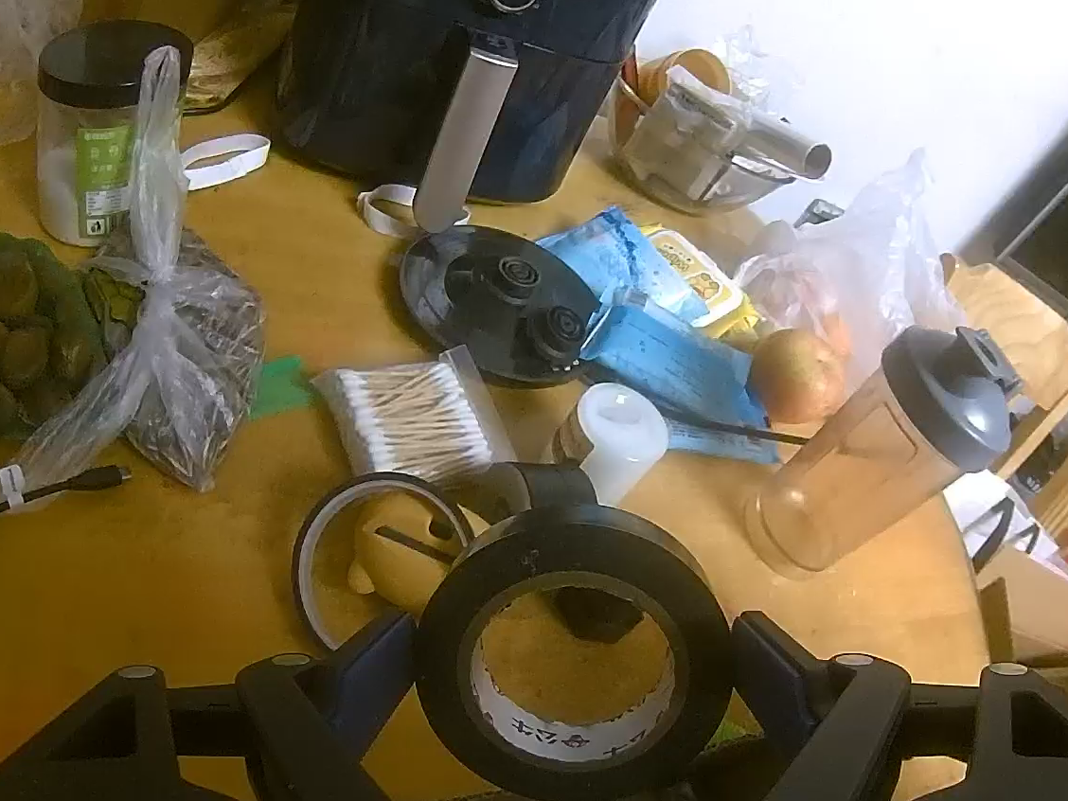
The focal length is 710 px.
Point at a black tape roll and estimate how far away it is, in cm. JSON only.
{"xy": [614, 551], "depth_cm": 13.2}
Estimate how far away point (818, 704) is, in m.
0.105
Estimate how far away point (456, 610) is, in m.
0.132
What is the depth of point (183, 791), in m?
0.061
